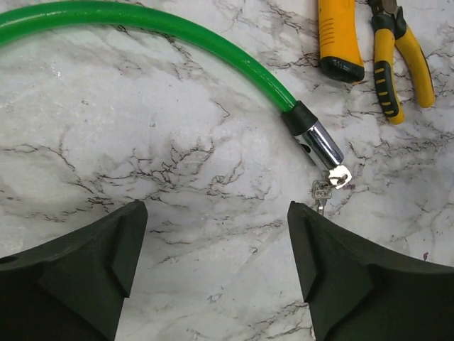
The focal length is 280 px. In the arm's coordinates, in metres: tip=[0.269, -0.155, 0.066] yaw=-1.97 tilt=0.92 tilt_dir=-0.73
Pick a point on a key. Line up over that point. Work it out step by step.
Key: at (339, 175)
Where the gripper would land: (191, 199)
Error right in the picture ≈ 0.124 m
Error up in the picture ≈ 0.015 m
Picture right, in the arm's axes = (cos(yaw), sin(yaw)) = (cos(-1.97), sin(-1.97)) = (-0.389, -0.921)
Picture up, in the arm's axes = (-sin(yaw), cos(yaw)) = (0.921, -0.389)
Move = error right × picture right + error up × picture up = 0.124 × (-0.389, -0.921) + 0.015 × (0.921, -0.389) = (-0.034, -0.120) m
New position = tip + move = (0.269, -0.155) + (-0.034, -0.120) = (0.235, -0.275) m
Distance to move = √((-0.034)² + (-0.120)²) = 0.125 m
Already lined up (within 0.02 m)? 0.125 ≥ 0.02, so no
